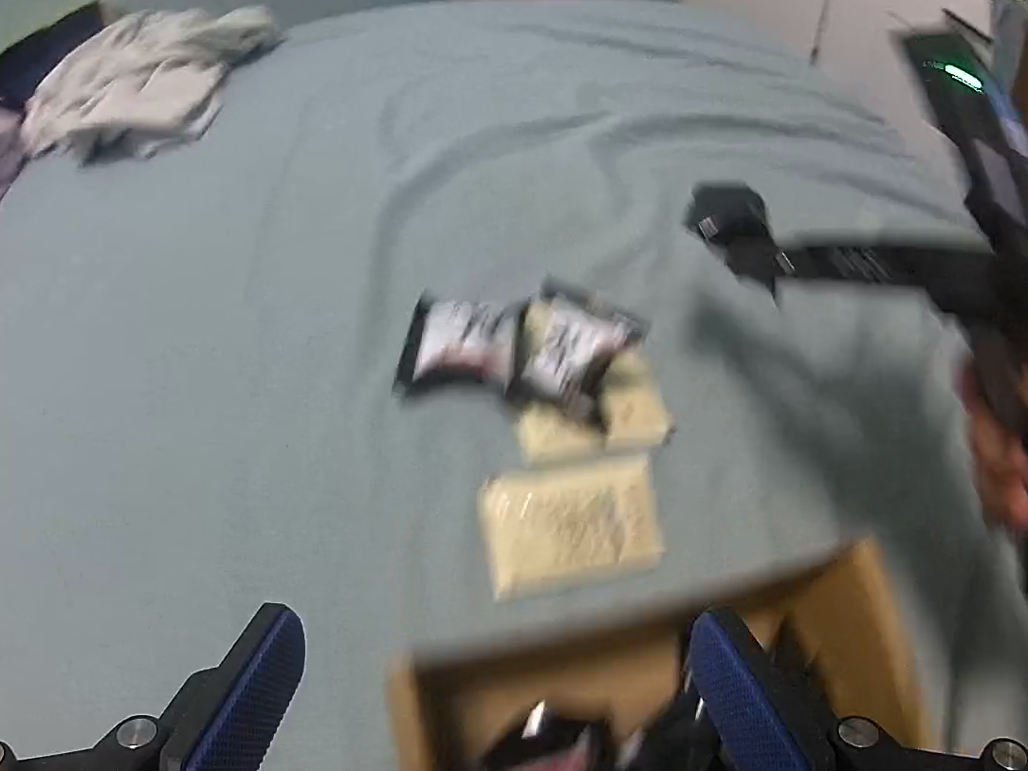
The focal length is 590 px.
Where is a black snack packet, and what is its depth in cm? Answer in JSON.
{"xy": [455, 343], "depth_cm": 29.0}
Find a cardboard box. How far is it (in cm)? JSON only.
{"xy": [449, 703], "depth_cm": 22.5}
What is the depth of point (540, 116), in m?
0.454
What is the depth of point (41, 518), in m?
0.261
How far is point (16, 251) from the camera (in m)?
0.384
